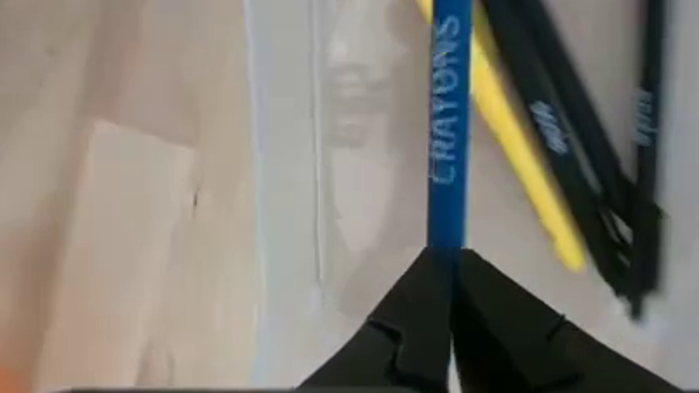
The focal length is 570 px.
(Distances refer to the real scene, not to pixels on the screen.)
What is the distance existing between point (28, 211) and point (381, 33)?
0.515ft

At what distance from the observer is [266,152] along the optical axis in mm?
217

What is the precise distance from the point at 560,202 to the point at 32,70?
0.203 m

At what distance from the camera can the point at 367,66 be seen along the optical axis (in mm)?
203

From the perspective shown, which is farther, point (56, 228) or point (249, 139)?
point (56, 228)

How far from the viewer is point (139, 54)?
21.2 cm

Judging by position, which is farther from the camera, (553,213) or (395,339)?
(553,213)

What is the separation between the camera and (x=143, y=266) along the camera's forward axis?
0.237m

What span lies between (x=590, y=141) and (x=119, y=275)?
7.55 inches

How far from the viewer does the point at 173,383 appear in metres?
0.252

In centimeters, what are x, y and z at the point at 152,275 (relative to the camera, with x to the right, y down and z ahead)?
(-7.9, 3.2, 23.8)

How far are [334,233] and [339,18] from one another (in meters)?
0.081

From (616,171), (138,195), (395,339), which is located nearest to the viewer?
(395,339)

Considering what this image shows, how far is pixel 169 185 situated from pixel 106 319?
0.067 metres

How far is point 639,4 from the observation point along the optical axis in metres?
0.184

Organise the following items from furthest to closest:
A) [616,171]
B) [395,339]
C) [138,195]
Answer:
[138,195] > [616,171] > [395,339]

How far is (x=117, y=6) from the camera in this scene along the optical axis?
0.208 metres

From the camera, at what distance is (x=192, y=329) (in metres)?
0.243

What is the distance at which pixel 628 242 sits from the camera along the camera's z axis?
204 mm

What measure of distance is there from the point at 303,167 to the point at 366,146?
25mm

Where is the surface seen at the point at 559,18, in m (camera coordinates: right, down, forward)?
(0.073, -0.062, 0.189)

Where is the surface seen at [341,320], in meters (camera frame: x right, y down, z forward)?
(-0.003, 0.050, 0.233)
